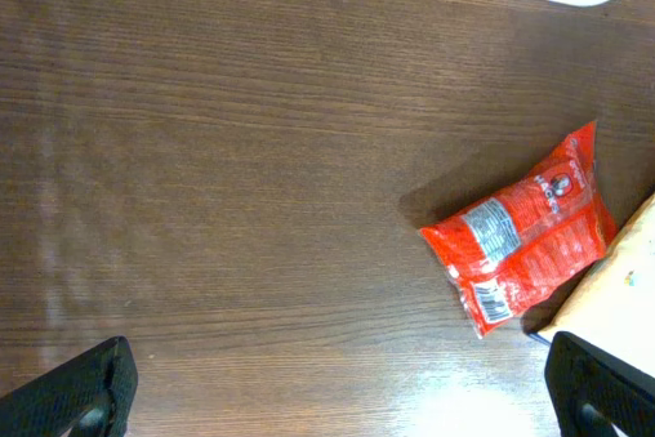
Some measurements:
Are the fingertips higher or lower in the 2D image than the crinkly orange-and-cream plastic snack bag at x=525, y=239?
The fingertips are lower in the 2D image.

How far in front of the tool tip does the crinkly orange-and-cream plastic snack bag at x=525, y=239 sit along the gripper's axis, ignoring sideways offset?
Roughly 0.205 m ahead of the tips.

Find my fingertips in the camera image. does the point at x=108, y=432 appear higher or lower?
The point at x=108, y=432 is lower in the camera image.

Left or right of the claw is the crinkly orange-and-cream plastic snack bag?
Right, no doubt.

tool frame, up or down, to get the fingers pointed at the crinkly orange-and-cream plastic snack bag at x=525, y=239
Move down.

